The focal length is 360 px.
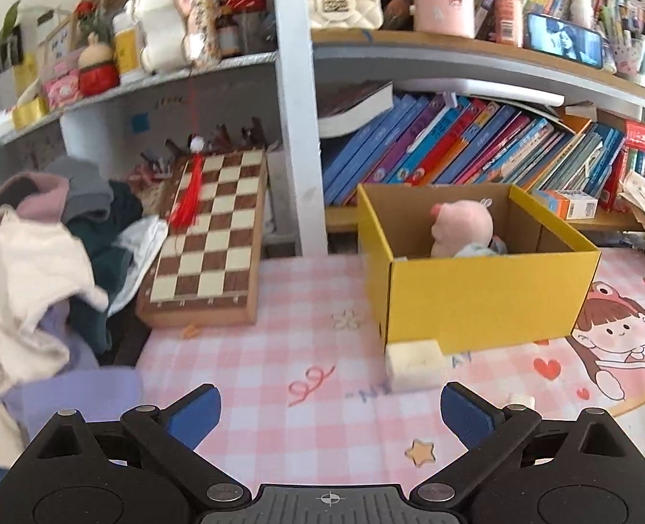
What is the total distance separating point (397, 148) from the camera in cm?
55.6

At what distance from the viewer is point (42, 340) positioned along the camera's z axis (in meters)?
0.27

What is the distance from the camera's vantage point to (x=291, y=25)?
38.2 cm

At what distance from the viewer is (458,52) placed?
0.49 m

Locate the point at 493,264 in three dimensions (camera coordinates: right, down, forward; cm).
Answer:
(15.0, 0.0, 29.3)

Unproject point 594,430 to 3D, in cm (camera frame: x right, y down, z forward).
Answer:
(7.3, 4.3, 6.7)

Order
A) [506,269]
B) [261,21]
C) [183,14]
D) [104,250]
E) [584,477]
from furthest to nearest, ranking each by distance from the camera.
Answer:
[261,21] → [104,250] → [183,14] → [506,269] → [584,477]

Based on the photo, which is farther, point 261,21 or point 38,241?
point 261,21

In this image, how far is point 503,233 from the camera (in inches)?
19.83

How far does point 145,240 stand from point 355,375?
313mm

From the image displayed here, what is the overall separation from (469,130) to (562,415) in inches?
18.08

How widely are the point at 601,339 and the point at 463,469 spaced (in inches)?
16.62

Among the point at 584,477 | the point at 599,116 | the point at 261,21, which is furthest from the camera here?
the point at 599,116

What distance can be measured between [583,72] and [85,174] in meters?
0.78

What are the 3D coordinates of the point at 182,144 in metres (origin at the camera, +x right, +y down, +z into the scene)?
(-0.300, -0.259, 0.709)

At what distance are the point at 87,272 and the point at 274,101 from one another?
53.0cm

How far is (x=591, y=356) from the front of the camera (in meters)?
0.32

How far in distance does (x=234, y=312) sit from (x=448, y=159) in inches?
16.42

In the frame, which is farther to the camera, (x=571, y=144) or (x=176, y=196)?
(x=571, y=144)

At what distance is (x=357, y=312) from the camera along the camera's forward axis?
1.386 ft

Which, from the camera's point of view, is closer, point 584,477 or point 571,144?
point 584,477

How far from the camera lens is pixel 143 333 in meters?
0.40

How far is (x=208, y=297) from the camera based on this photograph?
0.39 metres
